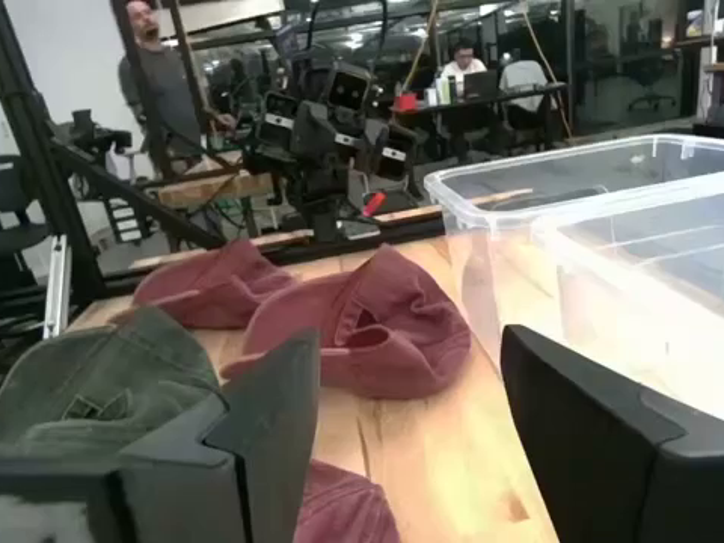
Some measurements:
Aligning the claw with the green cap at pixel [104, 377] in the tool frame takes 0.251 m to the left and 0.186 m down.
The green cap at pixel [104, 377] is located 0.417 m from the end effector's fingertips.
